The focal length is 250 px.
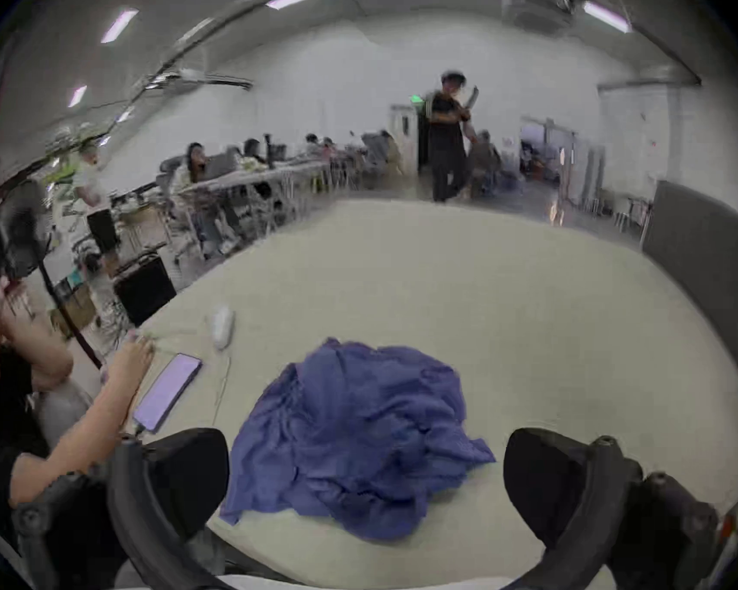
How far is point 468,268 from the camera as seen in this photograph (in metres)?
0.627

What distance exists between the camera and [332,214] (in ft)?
3.638

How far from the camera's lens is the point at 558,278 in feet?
1.905

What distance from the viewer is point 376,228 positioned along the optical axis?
90.8cm

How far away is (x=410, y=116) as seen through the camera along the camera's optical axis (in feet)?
17.664

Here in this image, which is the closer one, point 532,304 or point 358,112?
point 532,304

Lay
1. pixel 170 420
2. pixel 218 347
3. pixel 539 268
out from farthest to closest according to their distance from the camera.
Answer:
1. pixel 539 268
2. pixel 218 347
3. pixel 170 420

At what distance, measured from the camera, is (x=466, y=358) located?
0.376 metres

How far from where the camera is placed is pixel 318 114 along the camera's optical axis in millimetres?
5830

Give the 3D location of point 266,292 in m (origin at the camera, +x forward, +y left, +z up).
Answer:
(0.572, 0.251, 0.009)

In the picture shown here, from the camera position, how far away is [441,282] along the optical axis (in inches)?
22.51

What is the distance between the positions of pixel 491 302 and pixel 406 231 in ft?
1.513

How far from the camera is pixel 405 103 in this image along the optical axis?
520.5 cm

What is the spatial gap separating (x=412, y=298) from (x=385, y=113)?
6.986 m

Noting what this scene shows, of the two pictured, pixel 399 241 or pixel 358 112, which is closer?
pixel 399 241

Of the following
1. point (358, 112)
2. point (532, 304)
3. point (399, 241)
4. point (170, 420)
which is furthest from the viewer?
point (358, 112)

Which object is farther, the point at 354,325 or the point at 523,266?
the point at 523,266

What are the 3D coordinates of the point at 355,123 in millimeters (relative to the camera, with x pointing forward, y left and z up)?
(5811, 351, 4795)

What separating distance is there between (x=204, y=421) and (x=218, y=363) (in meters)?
0.121

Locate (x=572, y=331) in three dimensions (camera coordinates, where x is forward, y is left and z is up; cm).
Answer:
(40.3, -43.2, -7.0)

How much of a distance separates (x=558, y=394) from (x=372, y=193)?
4082 millimetres

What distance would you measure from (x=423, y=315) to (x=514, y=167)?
21.793ft

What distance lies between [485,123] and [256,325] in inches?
281.76
